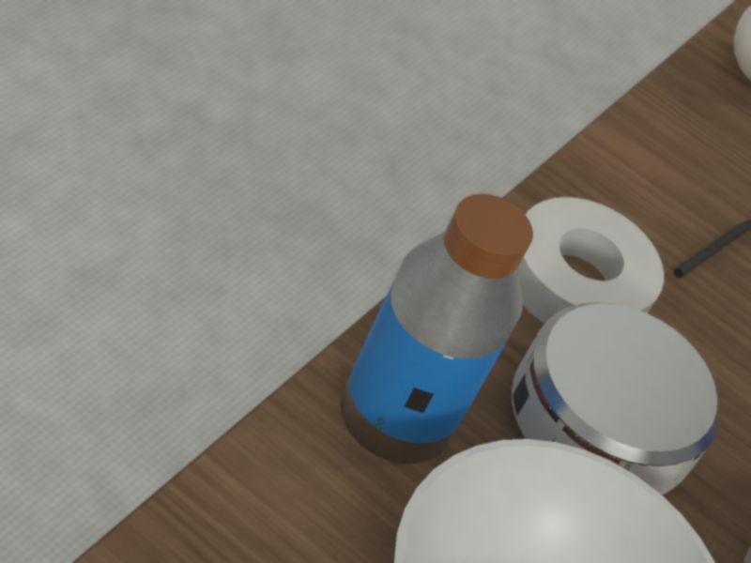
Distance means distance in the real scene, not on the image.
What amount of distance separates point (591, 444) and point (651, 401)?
0.037 meters

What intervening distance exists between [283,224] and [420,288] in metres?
1.330

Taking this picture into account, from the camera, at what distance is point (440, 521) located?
592 millimetres

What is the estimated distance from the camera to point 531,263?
0.707 metres

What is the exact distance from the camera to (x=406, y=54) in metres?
2.185

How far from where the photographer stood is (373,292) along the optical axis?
1.870m

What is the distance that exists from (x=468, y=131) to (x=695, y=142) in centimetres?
129.0

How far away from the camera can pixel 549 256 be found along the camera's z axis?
71.3 centimetres

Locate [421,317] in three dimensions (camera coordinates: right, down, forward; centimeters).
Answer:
(1.7, 1.3, 57.7)

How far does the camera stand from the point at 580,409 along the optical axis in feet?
2.085

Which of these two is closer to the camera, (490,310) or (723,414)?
(490,310)

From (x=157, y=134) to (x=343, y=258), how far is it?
0.281 metres

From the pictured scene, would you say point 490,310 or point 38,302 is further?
point 38,302

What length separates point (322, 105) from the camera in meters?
2.063

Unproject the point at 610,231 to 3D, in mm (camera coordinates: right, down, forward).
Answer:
(110, -24, 737)

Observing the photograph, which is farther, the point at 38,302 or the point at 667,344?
the point at 38,302

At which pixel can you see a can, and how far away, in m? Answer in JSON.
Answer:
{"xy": [619, 391], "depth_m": 0.648}

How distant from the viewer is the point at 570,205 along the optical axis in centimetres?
74.1
